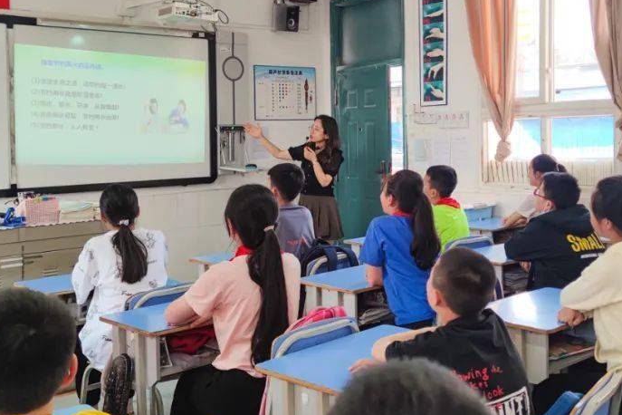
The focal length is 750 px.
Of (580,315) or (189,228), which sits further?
(189,228)

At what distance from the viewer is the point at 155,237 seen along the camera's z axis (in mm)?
3443

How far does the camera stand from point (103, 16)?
6.06 metres

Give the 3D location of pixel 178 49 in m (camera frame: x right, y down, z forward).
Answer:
(-1.15, -1.37, 6.51)

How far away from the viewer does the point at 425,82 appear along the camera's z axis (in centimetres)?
658

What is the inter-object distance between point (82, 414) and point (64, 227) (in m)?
4.04

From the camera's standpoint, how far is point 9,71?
18.2 ft

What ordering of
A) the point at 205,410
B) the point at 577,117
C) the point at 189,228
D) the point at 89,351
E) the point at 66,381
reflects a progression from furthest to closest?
1. the point at 189,228
2. the point at 577,117
3. the point at 89,351
4. the point at 205,410
5. the point at 66,381

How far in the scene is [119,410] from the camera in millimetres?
2998

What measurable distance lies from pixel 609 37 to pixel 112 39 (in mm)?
3796

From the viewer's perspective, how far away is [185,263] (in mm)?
6720

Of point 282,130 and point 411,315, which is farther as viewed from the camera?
point 282,130

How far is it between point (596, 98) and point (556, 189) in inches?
85.1

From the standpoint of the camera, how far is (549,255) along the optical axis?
3.48 metres

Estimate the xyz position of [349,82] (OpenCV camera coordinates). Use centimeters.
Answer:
(37, -122, 736)

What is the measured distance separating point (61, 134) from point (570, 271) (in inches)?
160

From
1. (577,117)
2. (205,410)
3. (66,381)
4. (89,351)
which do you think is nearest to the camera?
(66,381)

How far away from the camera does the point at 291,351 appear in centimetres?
247

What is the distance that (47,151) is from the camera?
5806 millimetres

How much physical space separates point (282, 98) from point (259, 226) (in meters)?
4.68

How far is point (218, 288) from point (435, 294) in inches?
34.7

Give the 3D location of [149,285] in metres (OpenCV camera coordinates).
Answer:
(-0.74, 0.36, 3.44)

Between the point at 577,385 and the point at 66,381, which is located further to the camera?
the point at 577,385
